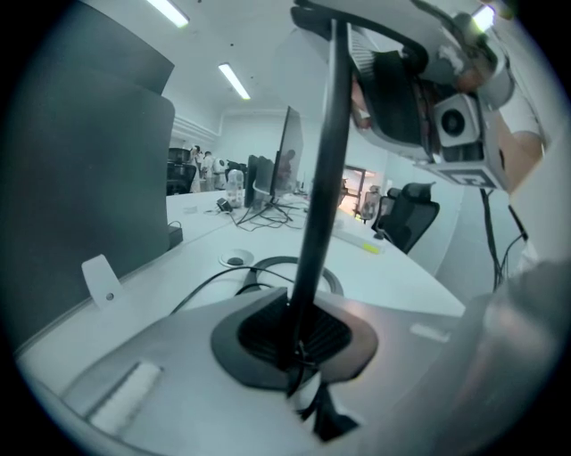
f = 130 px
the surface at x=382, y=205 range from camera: 5.9 ft
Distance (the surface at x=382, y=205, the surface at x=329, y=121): 7.5 ft
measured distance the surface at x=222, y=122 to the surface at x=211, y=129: 1.6 ft
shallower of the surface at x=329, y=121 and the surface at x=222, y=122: The surface at x=329, y=121
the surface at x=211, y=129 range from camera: 10.1 ft
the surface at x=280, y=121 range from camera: 10.6 ft
